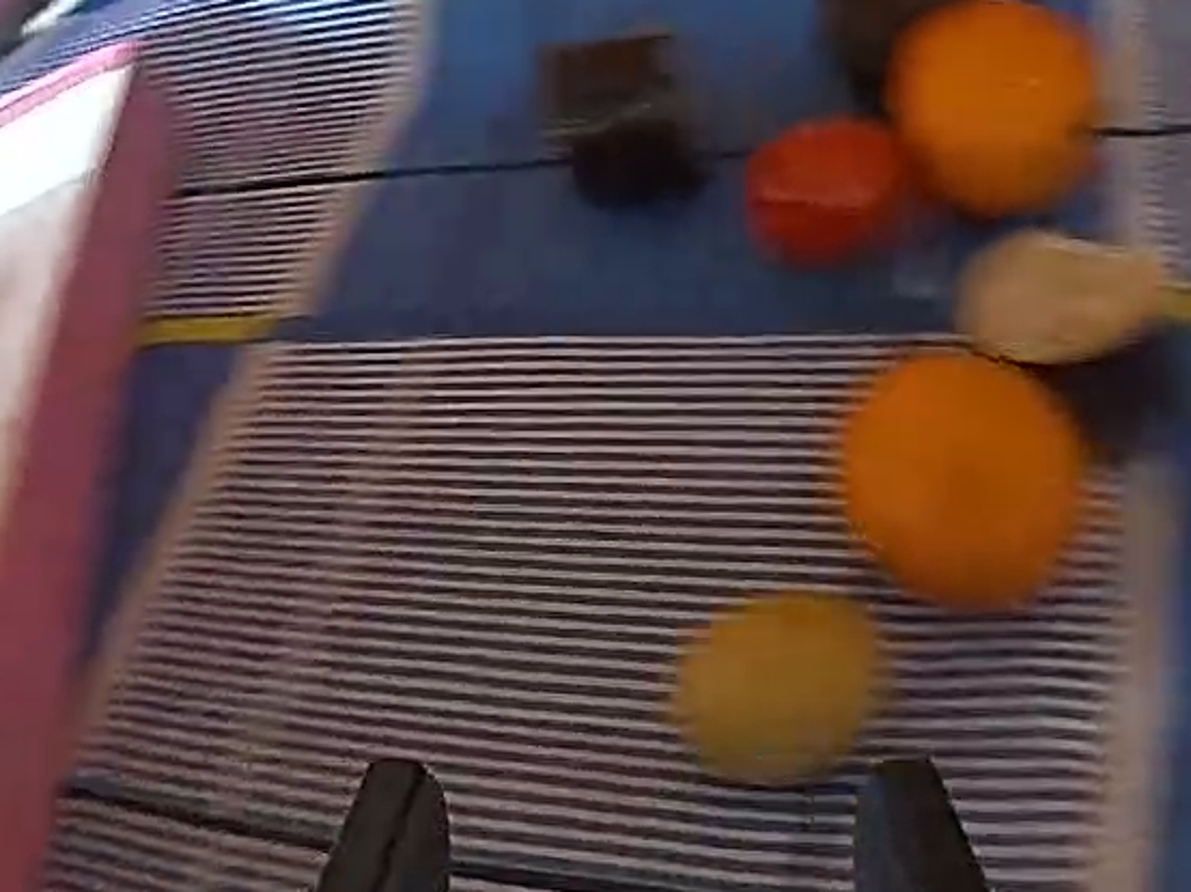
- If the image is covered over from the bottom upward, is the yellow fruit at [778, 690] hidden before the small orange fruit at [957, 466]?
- Yes
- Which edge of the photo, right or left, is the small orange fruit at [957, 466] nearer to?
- Right
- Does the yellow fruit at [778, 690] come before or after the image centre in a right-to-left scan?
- Before
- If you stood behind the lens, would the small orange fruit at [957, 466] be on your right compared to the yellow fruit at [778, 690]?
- Yes
